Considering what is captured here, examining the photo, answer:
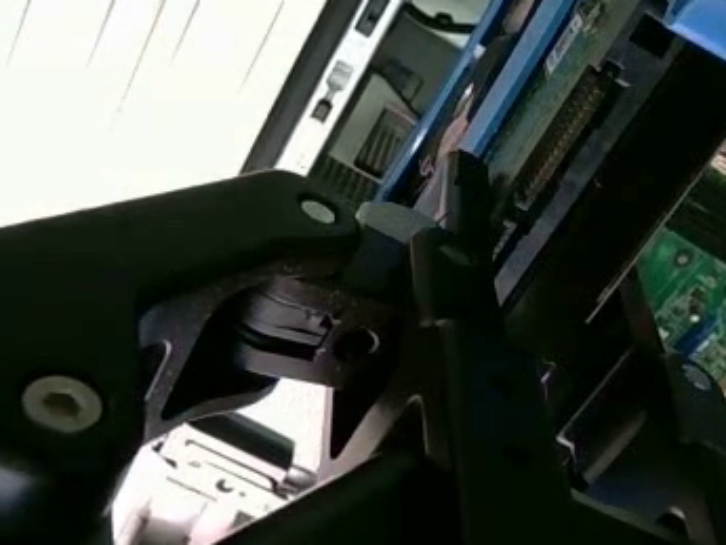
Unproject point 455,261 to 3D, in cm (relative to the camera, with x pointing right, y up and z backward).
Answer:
(1.3, 0.1, -11.3)

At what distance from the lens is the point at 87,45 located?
1.593ft

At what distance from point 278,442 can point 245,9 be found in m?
0.232

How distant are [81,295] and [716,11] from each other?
86mm

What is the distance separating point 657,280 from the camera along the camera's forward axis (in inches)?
18.81

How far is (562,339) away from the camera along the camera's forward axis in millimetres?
131

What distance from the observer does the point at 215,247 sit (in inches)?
3.81

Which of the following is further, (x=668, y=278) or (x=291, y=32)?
(x=668, y=278)

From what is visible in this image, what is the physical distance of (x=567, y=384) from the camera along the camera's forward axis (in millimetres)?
133

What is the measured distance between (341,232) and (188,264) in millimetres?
24

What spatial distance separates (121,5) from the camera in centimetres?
47.2

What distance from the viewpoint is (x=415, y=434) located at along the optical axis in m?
0.092

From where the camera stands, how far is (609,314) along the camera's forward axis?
133 mm

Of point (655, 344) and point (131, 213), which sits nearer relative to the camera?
point (131, 213)

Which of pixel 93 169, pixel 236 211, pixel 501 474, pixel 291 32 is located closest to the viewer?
pixel 501 474

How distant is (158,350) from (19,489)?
1.06 inches

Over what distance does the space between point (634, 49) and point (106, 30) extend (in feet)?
1.361

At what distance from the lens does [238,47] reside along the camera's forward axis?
47.3 cm

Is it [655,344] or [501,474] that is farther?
[655,344]

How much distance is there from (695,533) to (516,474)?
26 mm

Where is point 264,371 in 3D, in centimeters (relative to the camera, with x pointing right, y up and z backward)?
(-1.2, -1.3, -10.9)

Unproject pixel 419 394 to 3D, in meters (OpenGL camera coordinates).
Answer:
(0.007, -0.014, -0.093)

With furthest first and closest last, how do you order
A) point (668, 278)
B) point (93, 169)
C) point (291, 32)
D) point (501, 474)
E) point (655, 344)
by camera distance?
1. point (93, 169)
2. point (668, 278)
3. point (291, 32)
4. point (655, 344)
5. point (501, 474)
